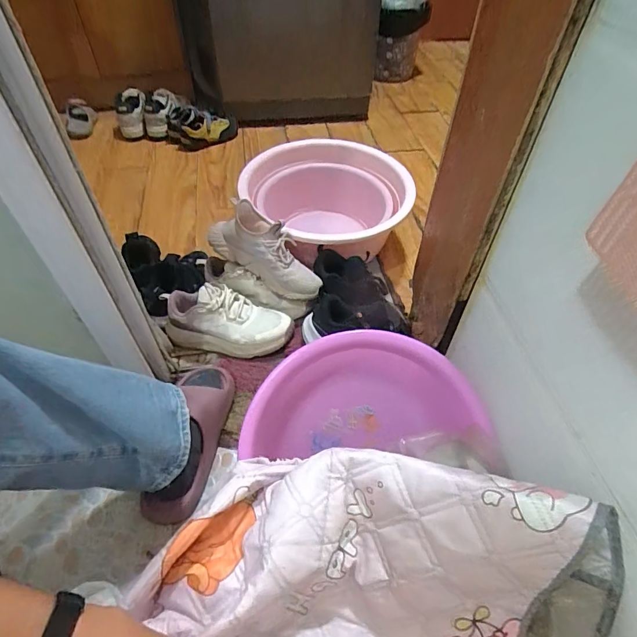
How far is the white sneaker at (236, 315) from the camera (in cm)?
81.6
